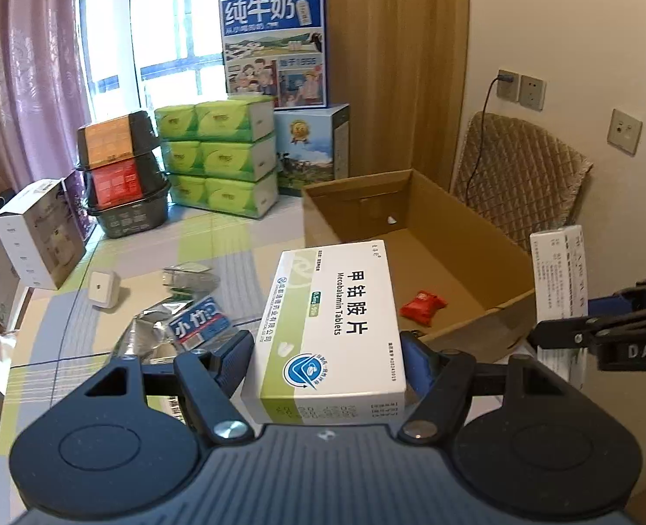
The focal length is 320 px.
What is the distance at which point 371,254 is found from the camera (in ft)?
0.640

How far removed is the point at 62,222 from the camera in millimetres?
499

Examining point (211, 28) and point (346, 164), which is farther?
point (211, 28)

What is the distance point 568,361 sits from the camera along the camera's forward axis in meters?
0.162

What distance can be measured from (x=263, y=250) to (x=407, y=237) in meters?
0.276

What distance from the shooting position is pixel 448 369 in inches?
3.41

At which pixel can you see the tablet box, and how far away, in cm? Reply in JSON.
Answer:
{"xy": [332, 325], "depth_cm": 15.0}

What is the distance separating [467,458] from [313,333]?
10.4cm

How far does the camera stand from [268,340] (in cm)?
14.8

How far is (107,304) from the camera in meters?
0.448

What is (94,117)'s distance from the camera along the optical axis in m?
1.127

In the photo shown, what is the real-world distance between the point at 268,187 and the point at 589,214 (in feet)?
2.627

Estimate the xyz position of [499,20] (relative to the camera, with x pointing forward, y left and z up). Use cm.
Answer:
(64.1, -51.3, 70.4)

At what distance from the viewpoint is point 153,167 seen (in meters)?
0.604

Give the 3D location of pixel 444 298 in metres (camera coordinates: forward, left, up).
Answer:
(0.485, -0.191, -0.057)

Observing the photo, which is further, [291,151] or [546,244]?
[291,151]

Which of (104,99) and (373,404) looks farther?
(104,99)

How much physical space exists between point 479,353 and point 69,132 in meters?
1.721
